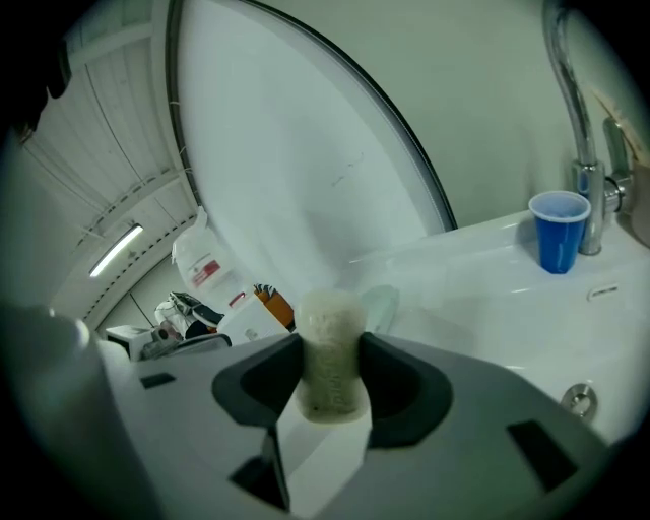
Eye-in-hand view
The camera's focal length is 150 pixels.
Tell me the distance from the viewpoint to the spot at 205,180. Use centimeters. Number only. 127.9
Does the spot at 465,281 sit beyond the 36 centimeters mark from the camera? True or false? false
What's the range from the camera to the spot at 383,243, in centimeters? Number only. 34.5
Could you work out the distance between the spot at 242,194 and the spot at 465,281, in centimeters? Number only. 98.6
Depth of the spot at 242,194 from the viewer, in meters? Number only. 0.770
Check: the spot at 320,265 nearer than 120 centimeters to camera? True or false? true
